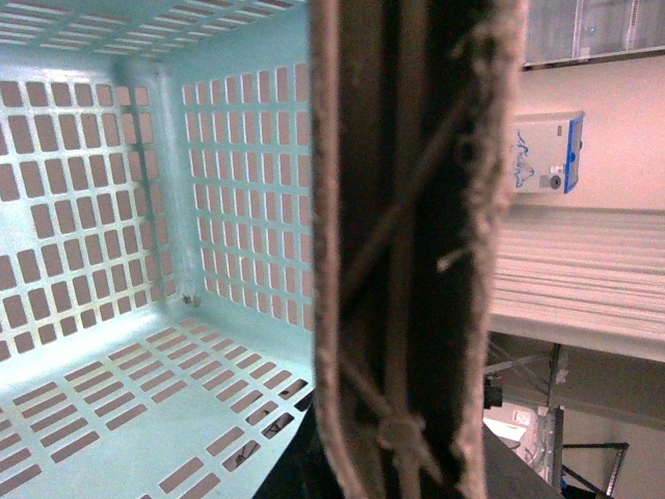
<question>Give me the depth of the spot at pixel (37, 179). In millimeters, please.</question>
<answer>approx. 266 millimeters</answer>
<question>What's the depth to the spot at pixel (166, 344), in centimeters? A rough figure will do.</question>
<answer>approx. 32 centimeters</answer>
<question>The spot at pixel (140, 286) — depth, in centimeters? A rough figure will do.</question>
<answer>approx. 34 centimeters</answer>
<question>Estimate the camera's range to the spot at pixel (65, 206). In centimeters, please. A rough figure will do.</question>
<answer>approx. 28 centimeters</answer>
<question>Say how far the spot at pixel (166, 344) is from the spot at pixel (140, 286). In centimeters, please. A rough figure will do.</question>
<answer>approx. 5 centimeters</answer>
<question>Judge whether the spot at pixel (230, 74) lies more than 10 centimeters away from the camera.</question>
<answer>yes</answer>
